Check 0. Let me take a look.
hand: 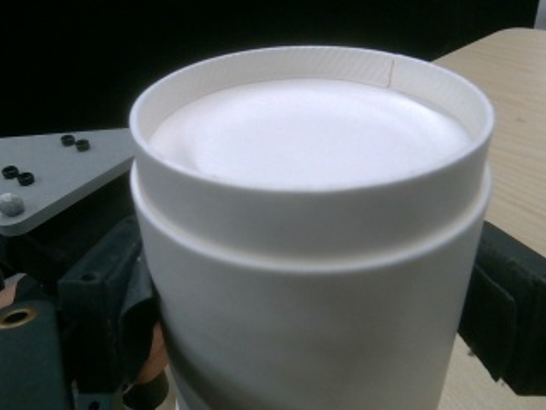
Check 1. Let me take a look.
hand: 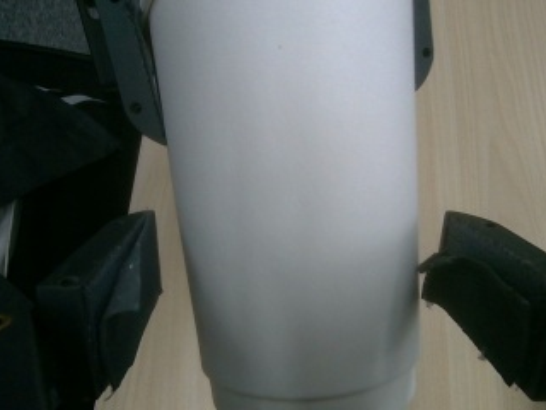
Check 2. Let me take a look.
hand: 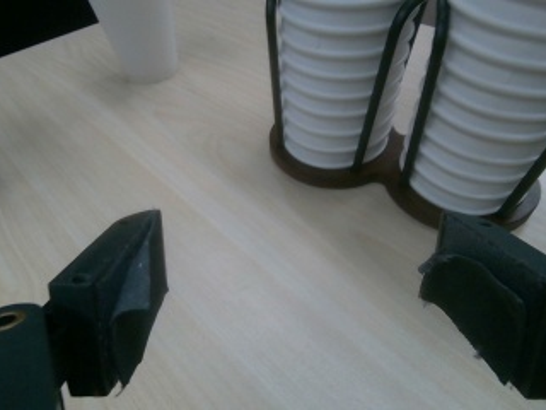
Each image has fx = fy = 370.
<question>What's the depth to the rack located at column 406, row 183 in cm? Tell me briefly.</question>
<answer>It's 26.3 cm away.</answer>
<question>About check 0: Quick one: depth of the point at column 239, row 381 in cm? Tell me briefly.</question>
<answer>Roughly 6.3 cm.</answer>
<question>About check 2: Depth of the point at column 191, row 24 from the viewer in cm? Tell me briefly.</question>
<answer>52.6 cm from the camera.</answer>
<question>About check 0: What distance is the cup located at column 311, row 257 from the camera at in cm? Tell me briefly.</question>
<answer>Estimated at 4.9 cm.</answer>
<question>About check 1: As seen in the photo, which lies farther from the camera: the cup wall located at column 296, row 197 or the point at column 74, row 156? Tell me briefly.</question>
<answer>The point at column 74, row 156 lies farther out.</answer>
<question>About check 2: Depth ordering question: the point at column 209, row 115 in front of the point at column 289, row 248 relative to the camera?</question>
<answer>no</answer>
